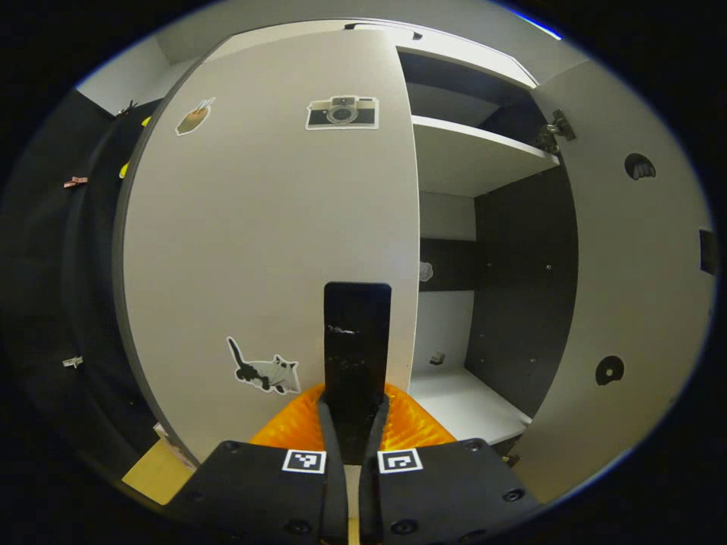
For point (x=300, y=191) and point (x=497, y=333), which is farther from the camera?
point (x=497, y=333)
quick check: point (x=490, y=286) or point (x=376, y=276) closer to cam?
point (x=376, y=276)
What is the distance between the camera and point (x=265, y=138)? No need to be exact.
15 centimeters
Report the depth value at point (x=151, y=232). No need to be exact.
14 centimeters
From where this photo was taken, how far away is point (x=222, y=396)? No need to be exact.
15 centimeters
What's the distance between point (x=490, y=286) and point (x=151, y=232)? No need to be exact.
52 centimeters
